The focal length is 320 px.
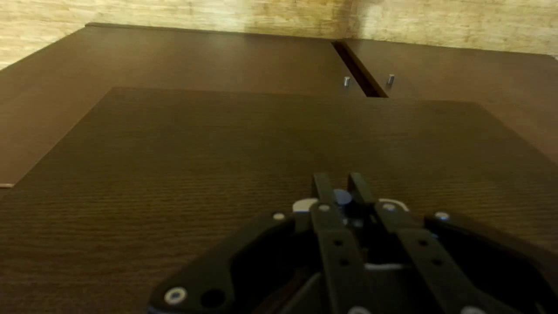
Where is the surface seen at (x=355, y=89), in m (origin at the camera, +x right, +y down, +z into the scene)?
(0.153, -0.143, 0.658)

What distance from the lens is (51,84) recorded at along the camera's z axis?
1.851ft

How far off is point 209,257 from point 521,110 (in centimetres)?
71.0

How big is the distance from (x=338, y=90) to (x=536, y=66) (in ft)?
2.254

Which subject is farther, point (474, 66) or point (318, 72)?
point (474, 66)

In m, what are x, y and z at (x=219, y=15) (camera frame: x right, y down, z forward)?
(-0.179, -0.424, 0.946)

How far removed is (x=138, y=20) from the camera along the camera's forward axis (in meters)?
0.942

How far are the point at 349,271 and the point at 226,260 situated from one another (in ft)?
0.120

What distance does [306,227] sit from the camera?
123 mm

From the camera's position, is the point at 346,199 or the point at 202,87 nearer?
the point at 346,199

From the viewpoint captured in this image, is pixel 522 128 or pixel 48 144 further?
pixel 522 128

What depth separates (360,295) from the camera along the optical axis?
7.5 cm

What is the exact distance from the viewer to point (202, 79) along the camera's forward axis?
0.639 meters

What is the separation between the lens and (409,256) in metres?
0.092

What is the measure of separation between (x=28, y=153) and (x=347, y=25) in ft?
2.891

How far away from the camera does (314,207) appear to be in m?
0.131

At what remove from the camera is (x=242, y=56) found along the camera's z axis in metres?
0.782
